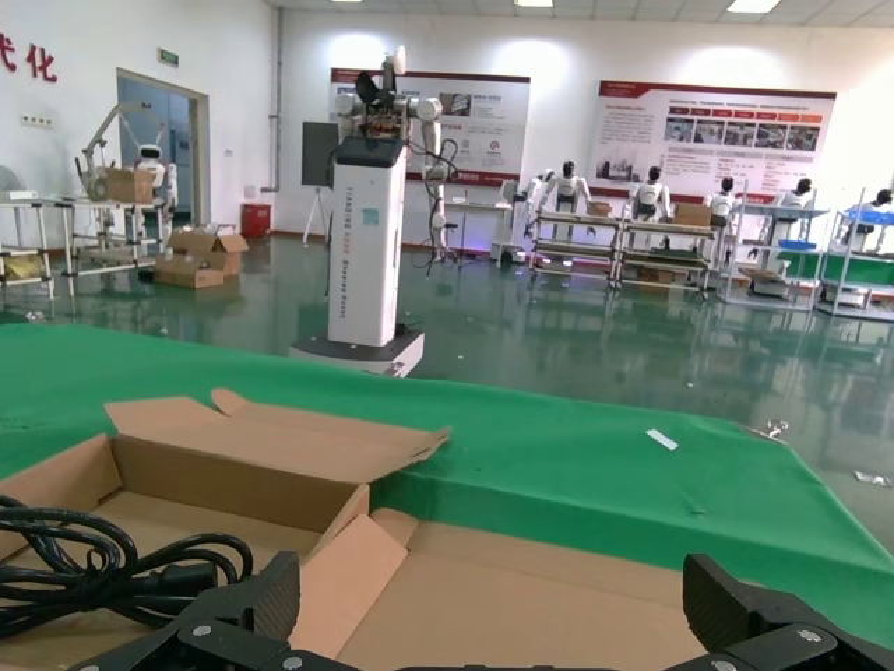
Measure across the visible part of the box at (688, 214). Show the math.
Physical size ≈ 33.7 cm
Edges: (677, 213), (710, 217)
Size in pixels = √((710 - 677)² + (217 - 213)²) = 33 px
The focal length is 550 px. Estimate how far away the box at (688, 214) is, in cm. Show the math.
Distance = focal length × physical size / size in pixels = 550 × 33.7 / 33 = 561.7 cm
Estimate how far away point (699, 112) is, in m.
5.946
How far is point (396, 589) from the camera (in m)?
0.389
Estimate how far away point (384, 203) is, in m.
2.411
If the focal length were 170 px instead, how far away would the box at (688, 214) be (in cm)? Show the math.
Distance = focal length × physical size / size in pixels = 170 × 33.7 / 33 = 173.6 cm
